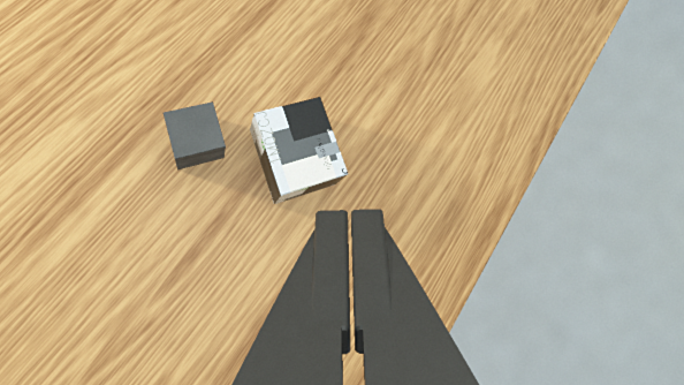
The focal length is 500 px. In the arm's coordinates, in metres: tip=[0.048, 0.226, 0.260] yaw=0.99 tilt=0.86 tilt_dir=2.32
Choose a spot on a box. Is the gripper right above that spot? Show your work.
Box: pixel (297, 149)
Going straight down, the gripper lands at: (252, 268)
Error right in the image: about 0.026 m
Error up in the image: about 0.078 m
Image right, in the arm's axes = (cos(yaw), sin(yaw)) = (cos(0.99), sin(0.99)) = (0.549, 0.836)
Image up, in the arm's axes = (-sin(yaw), cos(yaw)) = (-0.836, 0.549)
Move = error right * image right + error up * image up = 0.026 * (0.549, 0.836) + 0.078 * (-0.836, 0.549) = (-0.051, 0.065) m
Goal = tip + move = (0.048, 0.226) + (-0.051, 0.065) = (-0.003, 0.291) m
Distance to move = sqrt((-0.051)^2 + 0.065^2) = 0.083 m
Lined up (within 0.02 m)? 0.083 >= 0.02, so no
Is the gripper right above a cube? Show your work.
Cube: pixel (195, 135)
Going straight down, the gripper lands at: (252, 268)
Error right in the image: about -0.043 m
Error up in the image: about 0.088 m
Image right, in the arm's axes = (cos(yaw), sin(yaw)) = (cos(0.99), sin(0.99)) = (0.549, 0.836)
Image up, in the arm's axes = (-sin(yaw), cos(yaw)) = (-0.836, 0.549)
Move = error right * image right + error up * image up = -0.043 * (0.549, 0.836) + 0.088 * (-0.836, 0.549) = (-0.097, 0.012) m
Goal = tip + move = (0.048, 0.226) + (-0.097, 0.012) = (-0.049, 0.238) m
Distance to move = sqrt((-0.097)^2 + 0.012^2) = 0.098 m
Lined up (within 0.02 m)? 0.098 >= 0.02, so no
